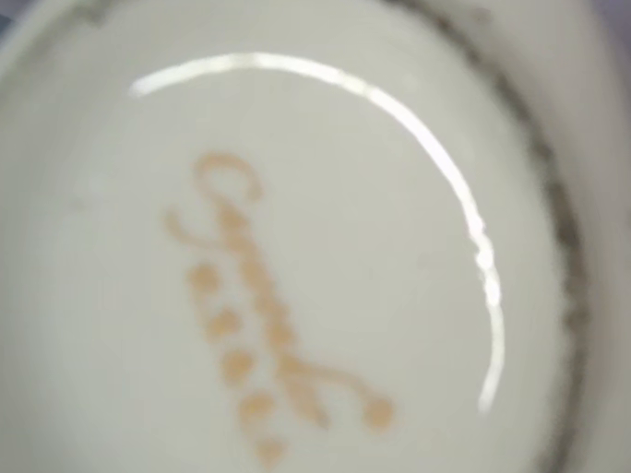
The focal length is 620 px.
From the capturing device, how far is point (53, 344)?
0.194ft

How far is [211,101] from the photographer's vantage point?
53mm

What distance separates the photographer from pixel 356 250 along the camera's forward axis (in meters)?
0.05

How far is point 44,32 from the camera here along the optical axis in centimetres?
5.6

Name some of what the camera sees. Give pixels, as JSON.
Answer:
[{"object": "white mug", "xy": [252, 302]}]

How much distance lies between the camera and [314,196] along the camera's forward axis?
5.0cm

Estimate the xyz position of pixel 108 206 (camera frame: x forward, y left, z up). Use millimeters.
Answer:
(57, 16, 2)

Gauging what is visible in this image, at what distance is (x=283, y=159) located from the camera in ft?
0.17

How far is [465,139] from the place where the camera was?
0.04 meters

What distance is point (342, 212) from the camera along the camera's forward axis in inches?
1.94

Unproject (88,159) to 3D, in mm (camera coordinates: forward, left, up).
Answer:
(57, 17, 6)
